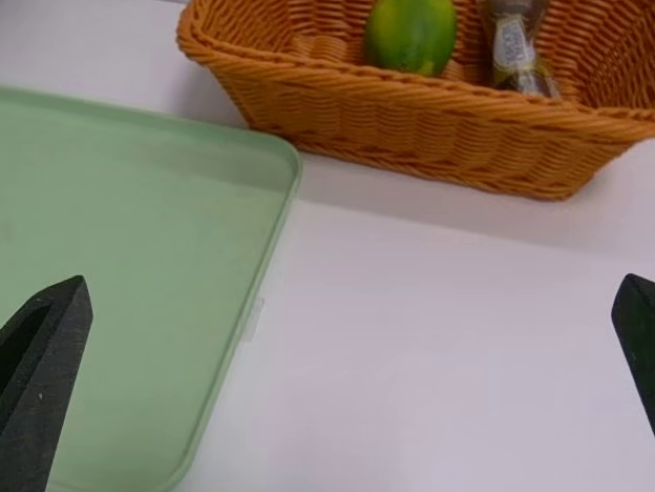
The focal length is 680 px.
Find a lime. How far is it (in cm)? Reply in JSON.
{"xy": [414, 16], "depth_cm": 44.1}
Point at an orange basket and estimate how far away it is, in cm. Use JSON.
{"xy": [282, 0], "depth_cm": 50.8}
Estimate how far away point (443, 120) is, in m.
0.390
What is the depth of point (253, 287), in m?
0.392
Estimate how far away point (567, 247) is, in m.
0.419
